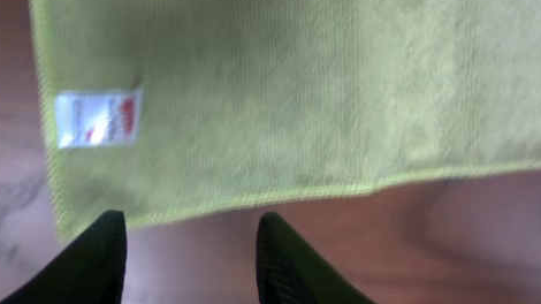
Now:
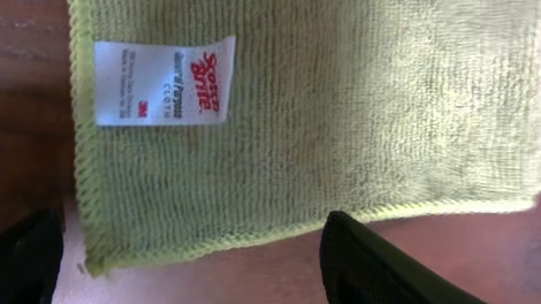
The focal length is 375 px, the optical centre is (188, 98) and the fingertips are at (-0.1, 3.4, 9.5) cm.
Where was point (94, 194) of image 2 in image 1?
[58, 191]
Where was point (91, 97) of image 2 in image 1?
[55, 131]
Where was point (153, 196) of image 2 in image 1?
[98, 191]
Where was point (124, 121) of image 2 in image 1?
[76, 145]
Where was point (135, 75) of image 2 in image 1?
[81, 116]
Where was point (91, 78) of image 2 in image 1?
[54, 120]
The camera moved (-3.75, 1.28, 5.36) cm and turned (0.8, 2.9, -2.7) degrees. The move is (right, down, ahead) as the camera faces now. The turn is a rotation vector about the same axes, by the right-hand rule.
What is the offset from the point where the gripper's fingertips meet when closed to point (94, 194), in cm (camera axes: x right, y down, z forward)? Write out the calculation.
Same point in image 1: (58, 191)
Lens distortion: small
Without the rotation = (58, 191) rotated by (-0.8, -2.9, 2.7) degrees = (31, 192)
Parallax in x = 31 − 94 = -63 px
Pixels from centre = 31 − 188 = -157 px
Depth = (focal length × move right − pixels from centre × move ahead) / parallax = (375 × (-3.75) − (-157) × 5.36) / (-63) = (-1406.25 − (-841.52)) / (-63) = -564.73 / (-63) = 9.0 cm
Right of the camera = (x − centre x) × depth / focal length = (94 − 188) × 9.0 / 375 = -2.3 cm
Down from the camera = (y − centre y) × depth / focal length = (194 − 98) × 9.0 / 375 = 2.3 cm
From the fingertips = (right, down, depth) − fingertips = (-2.3, 2.3, 9.0) − (-0.1, 3.4, 9.5) = (-2.2, -1.1, -0.5) cm
Would the fingertips close on that exact spot? maybe
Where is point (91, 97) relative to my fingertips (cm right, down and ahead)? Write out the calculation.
Same point in image 1: (55, 131)
Lens distortion: small
Without the rotation = (55, 131) rotated by (-0.8, -2.9, 2.7) degrees = (31, 130)
Parallax in x = 31 − 91 = -60 px
Pixels from centre = 31 − 188 = -157 px
Depth = (focal length × move right − pixels from centre × move ahead) / parallax = (375 × (-3.75) − (-157) × 5.36) / (-60) = (-1406.25 − (-841.52)) / (-60) = -564.73 / (-60) = 9.4 cm
Right of the camera = (x − centre x) × depth / focal length = (91 − 188) × 9.4 / 375 = -2.4 cm
Down from the camera = (y − centre y) × depth / focal length = (97 − 98) × 9.4 / 375 = 0.0 cm
From the fingertips = (right, down, depth) − fingertips = (-2.4, 0.0, 9.4) − (-0.1, 3.4, 9.5) = (-2.3, -3.4, -0.1) cm
Would the fingertips close on that exact spot? no
